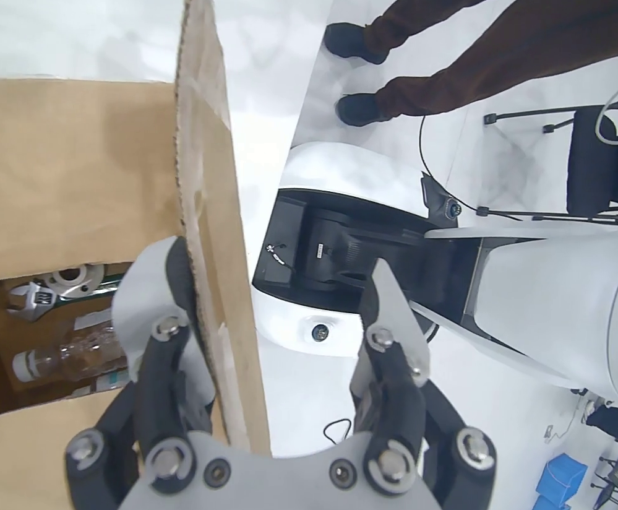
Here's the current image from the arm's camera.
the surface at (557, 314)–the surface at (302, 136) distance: 93.6 centimeters
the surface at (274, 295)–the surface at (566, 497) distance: 386.9 centimeters
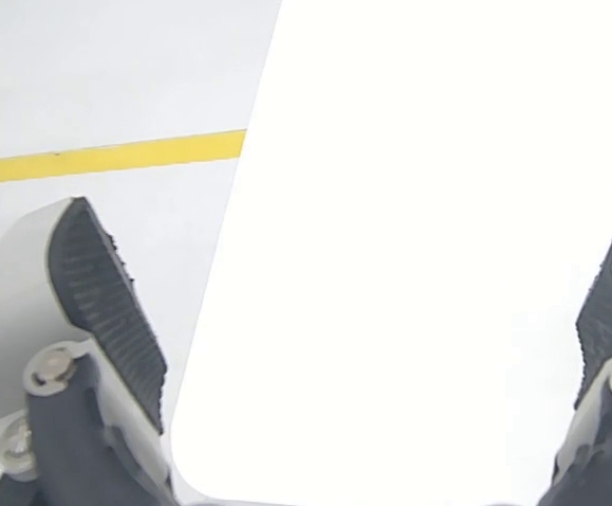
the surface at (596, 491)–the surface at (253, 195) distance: 43.5 centimeters
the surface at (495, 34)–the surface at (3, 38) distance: 233.3 centimeters
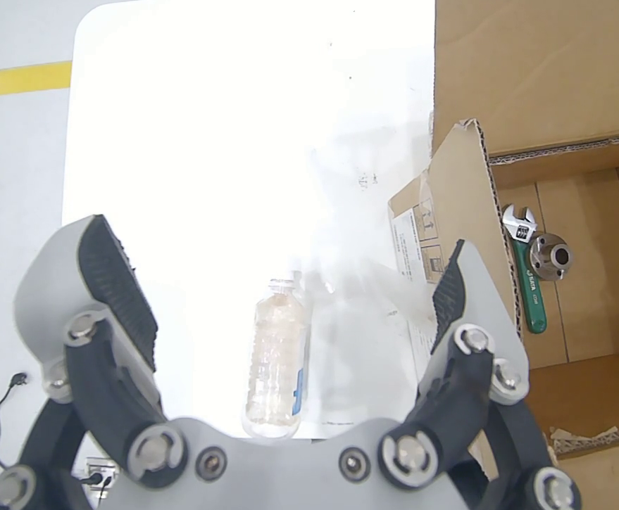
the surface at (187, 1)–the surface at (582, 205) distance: 60.7 centimeters
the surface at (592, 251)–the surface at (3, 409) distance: 156.0 centimeters
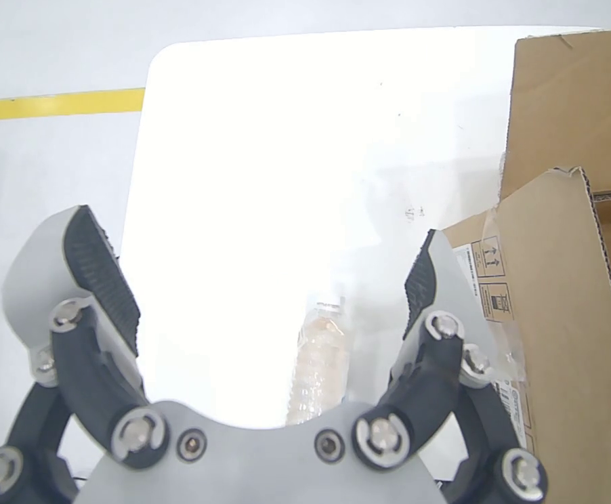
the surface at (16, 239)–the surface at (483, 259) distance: 147.7 centimeters
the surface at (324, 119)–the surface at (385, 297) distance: 26.3 centimeters
